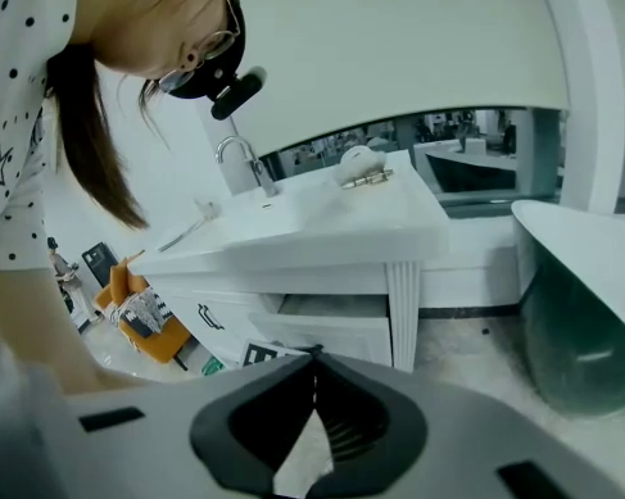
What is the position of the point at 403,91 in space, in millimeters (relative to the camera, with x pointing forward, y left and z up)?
(587, -345, 612)

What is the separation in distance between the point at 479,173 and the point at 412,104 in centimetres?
81.3

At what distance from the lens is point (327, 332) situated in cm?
39.8

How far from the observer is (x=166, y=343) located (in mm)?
938

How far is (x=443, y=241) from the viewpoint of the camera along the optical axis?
0.668 ft

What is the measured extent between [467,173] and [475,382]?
122.4cm

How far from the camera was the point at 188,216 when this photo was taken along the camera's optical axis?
1066 millimetres

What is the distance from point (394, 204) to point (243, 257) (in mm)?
273

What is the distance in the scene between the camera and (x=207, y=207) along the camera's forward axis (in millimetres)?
838

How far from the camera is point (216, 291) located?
1.663 feet

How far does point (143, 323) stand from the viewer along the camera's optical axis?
2.743 ft

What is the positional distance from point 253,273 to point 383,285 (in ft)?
0.850

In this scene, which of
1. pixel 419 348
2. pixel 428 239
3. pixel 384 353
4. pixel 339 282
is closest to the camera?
pixel 428 239

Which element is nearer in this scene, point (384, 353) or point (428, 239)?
point (428, 239)

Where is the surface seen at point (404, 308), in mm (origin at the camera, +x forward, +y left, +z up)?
(320, -166, -106)

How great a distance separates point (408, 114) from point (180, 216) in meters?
1.332

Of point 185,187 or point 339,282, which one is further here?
point 185,187

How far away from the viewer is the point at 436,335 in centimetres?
82.2

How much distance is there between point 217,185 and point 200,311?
60.1 cm

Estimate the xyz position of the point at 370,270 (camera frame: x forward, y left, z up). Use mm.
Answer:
(302, -93, -33)

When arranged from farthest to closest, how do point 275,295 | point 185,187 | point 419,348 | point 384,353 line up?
point 185,187
point 419,348
point 275,295
point 384,353

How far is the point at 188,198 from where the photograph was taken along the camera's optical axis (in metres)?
0.989

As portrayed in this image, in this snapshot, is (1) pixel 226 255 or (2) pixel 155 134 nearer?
(1) pixel 226 255
